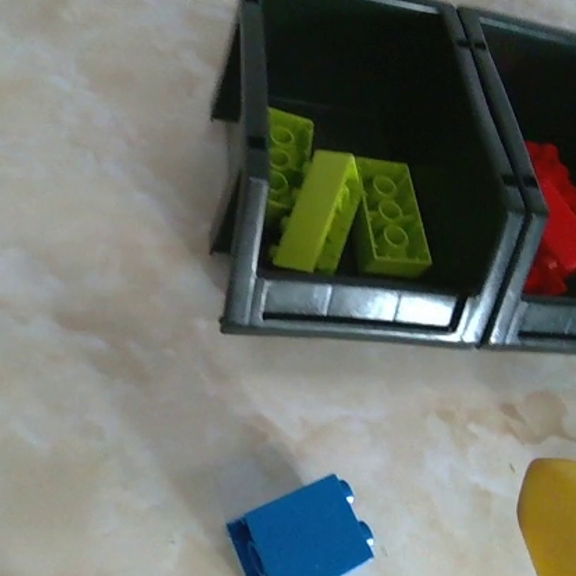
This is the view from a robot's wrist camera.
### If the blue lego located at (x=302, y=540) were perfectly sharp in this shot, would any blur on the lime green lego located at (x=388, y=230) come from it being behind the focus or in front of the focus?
behind the focus

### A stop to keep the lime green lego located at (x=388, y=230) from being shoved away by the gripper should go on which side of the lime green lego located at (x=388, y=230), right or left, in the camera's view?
right

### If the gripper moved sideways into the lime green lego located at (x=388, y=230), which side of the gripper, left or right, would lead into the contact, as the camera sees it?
right

